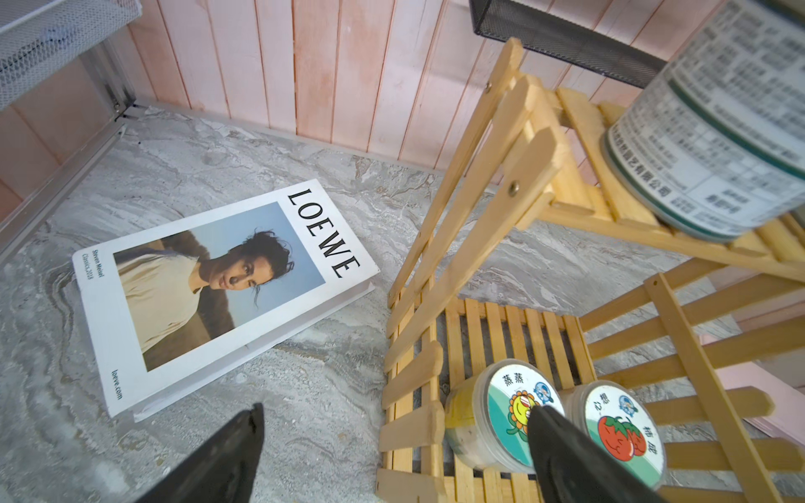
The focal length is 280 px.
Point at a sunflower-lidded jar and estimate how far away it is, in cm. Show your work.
Location: (487, 407)
Opposite edges: (473, 469), (527, 363)
Apparent span = √((527 − 473)² + (469 − 363)²) = 119 px
Real span ≈ 10.6 cm
Distance = focal length × real span / apparent span = 280 × 10.6 / 119 = 24.9 cm
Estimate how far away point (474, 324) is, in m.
0.367
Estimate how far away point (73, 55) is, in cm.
30.7
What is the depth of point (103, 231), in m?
0.342
